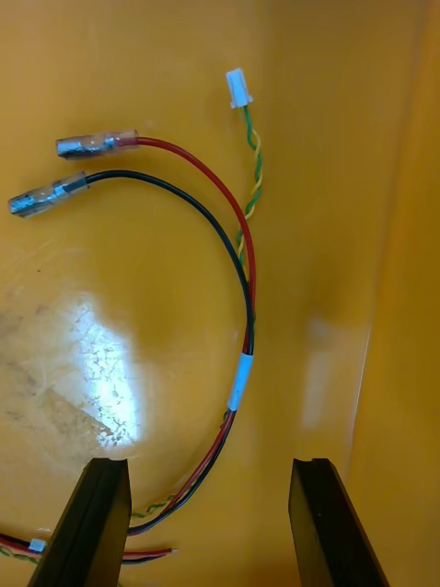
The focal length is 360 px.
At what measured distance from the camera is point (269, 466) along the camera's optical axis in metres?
0.15

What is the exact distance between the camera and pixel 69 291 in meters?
0.11

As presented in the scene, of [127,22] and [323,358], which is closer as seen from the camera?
[127,22]

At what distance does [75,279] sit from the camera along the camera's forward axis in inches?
4.42

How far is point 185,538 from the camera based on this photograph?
0.541 ft

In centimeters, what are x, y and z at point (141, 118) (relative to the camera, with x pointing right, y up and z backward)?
(-2.1, 4.7, -9.7)

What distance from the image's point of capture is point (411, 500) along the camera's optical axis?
121 millimetres

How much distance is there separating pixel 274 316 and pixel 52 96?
9.1 centimetres

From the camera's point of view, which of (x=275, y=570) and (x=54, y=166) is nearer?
(x=54, y=166)

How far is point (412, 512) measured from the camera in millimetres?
120

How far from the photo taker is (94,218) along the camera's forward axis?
106 millimetres

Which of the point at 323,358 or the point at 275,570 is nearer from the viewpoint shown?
the point at 323,358

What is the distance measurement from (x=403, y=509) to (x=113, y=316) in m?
0.12

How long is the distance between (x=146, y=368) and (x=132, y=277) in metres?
0.03

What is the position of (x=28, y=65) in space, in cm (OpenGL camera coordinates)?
(-4.9, 5.8, -9.0)

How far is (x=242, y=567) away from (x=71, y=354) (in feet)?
0.46

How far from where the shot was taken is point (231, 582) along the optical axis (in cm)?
18.1
